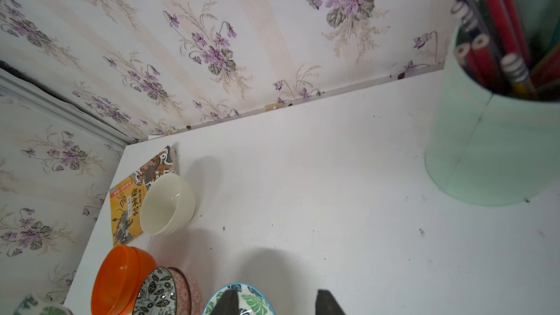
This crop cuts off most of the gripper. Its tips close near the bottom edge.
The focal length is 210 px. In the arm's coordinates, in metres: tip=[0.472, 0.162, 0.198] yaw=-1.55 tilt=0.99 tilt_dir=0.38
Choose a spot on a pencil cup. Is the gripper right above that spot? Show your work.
Pencil cup: at (494, 132)
Where the gripper would land: (349, 293)
Gap right in the picture ≈ 0.124 m
Gap up in the picture ≈ 0.089 m
Picture right, in the arm's axes = (cos(yaw), sin(yaw)) = (cos(-1.55), sin(-1.55)) = (0.021, -1.000)
Picture up, in the arm's axes = (-sin(yaw), cos(yaw)) = (1.000, 0.021)
Move = gap right * picture right + gap up * picture up = 0.124 * (0.021, -1.000) + 0.089 * (1.000, 0.021) = (0.092, -0.122) m
Target = tip + move = (0.472, 0.162) + (0.092, -0.122) = (0.564, 0.040) m
Distance to move = sqrt(0.092^2 + (-0.122)^2) = 0.153 m
Lined up (within 0.02 m)? 0.153 >= 0.02, so no
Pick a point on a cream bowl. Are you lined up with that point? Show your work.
Cream bowl: at (166, 203)
Where the gripper would land: (349, 293)
Gap right in the picture ≈ -0.348 m
Gap up in the picture ≈ 0.154 m
Picture right, in the arm's axes = (cos(yaw), sin(yaw)) = (cos(-1.55), sin(-1.55)) = (0.021, -1.000)
Picture up, in the arm's axes = (-sin(yaw), cos(yaw)) = (1.000, 0.021)
Move = gap right * picture right + gap up * picture up = -0.348 * (0.021, -1.000) + 0.154 * (1.000, 0.021) = (0.147, 0.351) m
Target = tip + move = (0.472, 0.162) + (0.147, 0.351) = (0.619, 0.513) m
Distance to move = sqrt(0.147^2 + 0.351^2) = 0.381 m
Lined up (within 0.02 m)? 0.381 >= 0.02, so no
